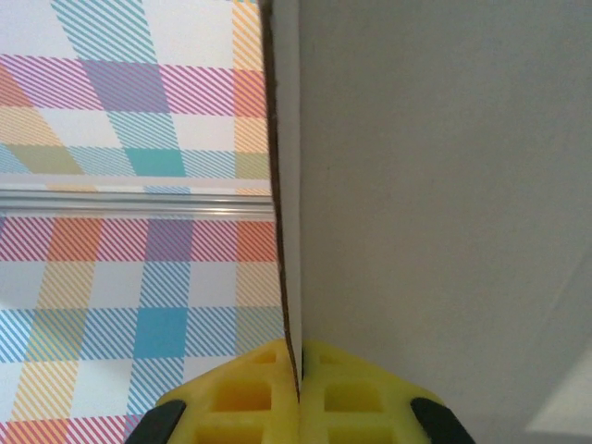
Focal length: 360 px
Measured from the camera, the surface at 353,388 is 0.071 metres away.
Measured from the camera, the surface at 392,417 is 0.058 metres away.
Measured from the camera, the surface at 98,309 is 0.650 metres away.
Measured from the camera, the surface at 44,404 is 0.585 metres away.
Measured from the camera, the surface at 45,14 is 0.366 metres away.
Measured from the camera, the surface at 300,390 is 0.067 metres away.
Straight-line distance, the surface at 392,417 to the surface at 300,390: 0.017 metres.
The depth at the surface at 234,30 is 0.391 metres.
